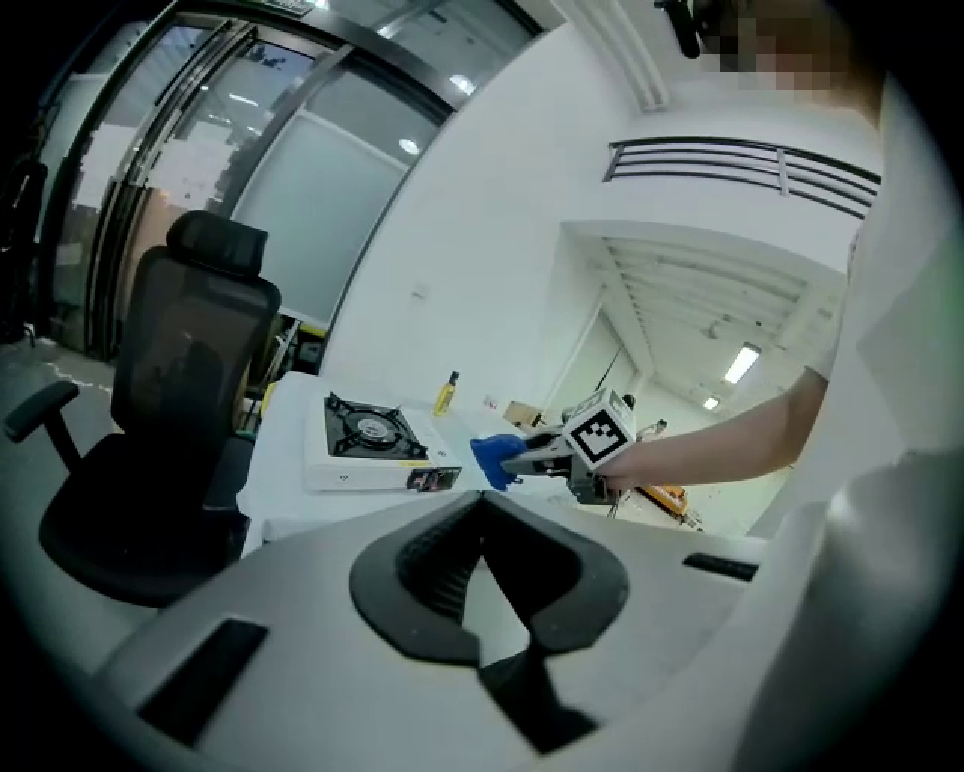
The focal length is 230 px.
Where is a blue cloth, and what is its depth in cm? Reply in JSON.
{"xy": [497, 448], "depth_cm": 34.3}
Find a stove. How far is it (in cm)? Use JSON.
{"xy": [359, 447], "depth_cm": 40.2}
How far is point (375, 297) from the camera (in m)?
1.204
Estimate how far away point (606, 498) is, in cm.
28.5
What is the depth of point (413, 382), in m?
1.562
